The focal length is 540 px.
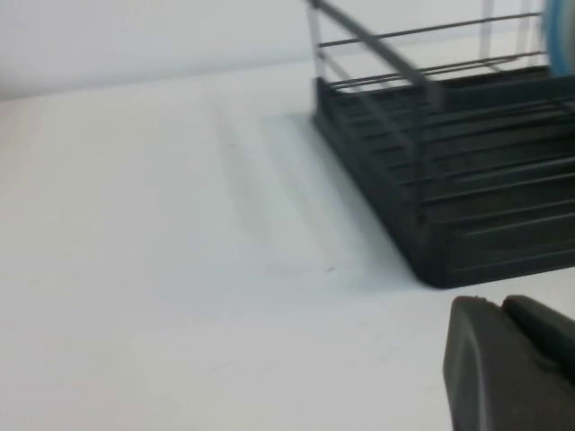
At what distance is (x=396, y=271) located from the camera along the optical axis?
0.379 m

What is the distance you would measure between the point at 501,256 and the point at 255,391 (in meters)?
0.183

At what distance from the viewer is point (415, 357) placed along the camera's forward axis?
0.313m

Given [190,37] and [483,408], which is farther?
[190,37]

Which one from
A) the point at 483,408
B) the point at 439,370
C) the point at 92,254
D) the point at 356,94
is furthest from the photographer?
the point at 356,94

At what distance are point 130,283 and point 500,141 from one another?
1.143 feet

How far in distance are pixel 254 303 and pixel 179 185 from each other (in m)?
0.189

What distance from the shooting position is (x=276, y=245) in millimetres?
420

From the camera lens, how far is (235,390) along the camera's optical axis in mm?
309

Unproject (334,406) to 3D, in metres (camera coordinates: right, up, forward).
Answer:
(0.028, -0.098, 0.292)

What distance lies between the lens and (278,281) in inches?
15.15

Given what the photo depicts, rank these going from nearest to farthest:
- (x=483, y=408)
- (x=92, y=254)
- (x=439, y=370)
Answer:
(x=483, y=408) < (x=439, y=370) < (x=92, y=254)

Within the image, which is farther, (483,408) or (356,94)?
(356,94)

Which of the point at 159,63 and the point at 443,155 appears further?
the point at 159,63

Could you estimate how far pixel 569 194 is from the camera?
0.412m

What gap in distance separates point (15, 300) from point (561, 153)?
0.455m

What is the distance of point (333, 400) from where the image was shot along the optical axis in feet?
0.971

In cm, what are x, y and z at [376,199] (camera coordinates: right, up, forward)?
(7.6, 1.8, 43.4)

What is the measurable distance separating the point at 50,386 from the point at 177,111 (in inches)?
16.34

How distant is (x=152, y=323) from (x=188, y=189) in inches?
6.86

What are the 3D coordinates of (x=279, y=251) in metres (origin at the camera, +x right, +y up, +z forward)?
(-0.001, -0.022, 0.413)

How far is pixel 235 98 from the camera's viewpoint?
0.687 metres

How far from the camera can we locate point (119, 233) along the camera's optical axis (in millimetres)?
457
